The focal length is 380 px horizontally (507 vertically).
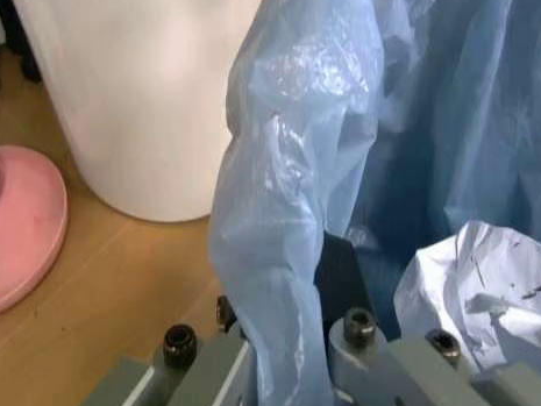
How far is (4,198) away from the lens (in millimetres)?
526

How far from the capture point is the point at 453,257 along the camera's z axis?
183mm

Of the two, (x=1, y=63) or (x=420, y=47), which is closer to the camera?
(x=420, y=47)

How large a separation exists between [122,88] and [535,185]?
361 mm

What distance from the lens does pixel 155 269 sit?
50.5 centimetres

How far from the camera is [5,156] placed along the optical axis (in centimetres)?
53.7

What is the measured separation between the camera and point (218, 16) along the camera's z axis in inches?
14.34

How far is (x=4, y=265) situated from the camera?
0.48 metres

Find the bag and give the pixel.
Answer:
[286,236]

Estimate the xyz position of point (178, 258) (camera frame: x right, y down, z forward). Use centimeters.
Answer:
(-12.8, 5.8, 51.6)

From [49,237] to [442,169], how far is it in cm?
49.5

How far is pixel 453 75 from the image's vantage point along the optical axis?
7.46 inches

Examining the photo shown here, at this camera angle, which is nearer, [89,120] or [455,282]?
[455,282]

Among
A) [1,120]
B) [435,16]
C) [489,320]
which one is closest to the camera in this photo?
[489,320]

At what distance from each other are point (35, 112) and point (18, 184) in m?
0.12

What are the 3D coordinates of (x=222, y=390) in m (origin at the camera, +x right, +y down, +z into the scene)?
(-0.010, 0.028, 0.074)

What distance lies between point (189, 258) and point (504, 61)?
41.6 cm

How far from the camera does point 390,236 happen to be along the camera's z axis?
23.1cm
